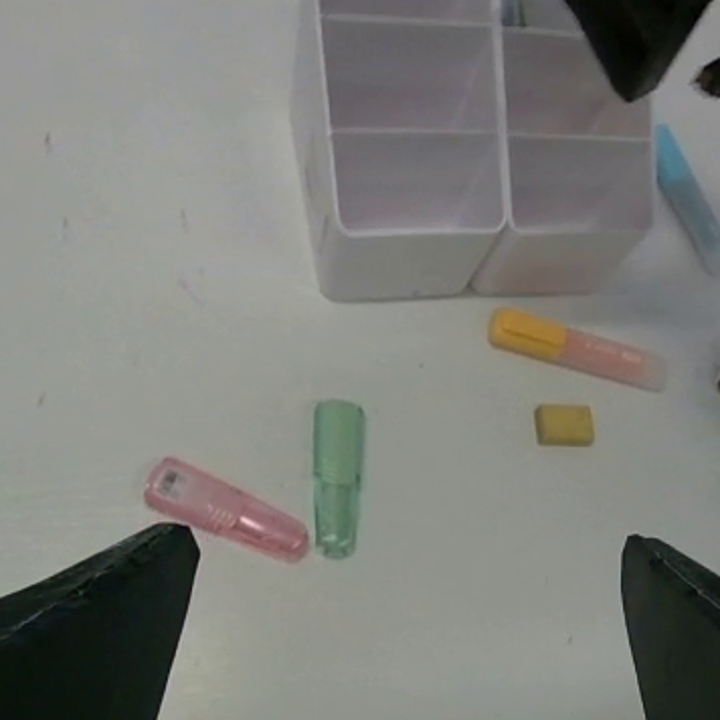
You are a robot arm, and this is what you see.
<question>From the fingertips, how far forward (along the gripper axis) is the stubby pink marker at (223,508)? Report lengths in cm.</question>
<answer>Ignoring sideways offset, the stubby pink marker at (223,508) is ahead of the fingertips along the approach axis by 15.2 centimetres.</answer>
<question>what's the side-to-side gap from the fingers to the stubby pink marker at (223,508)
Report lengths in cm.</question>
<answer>Lining my fingers up with the stubby pink marker at (223,508) takes a sideways move of 10.1 centimetres to the left.</answer>
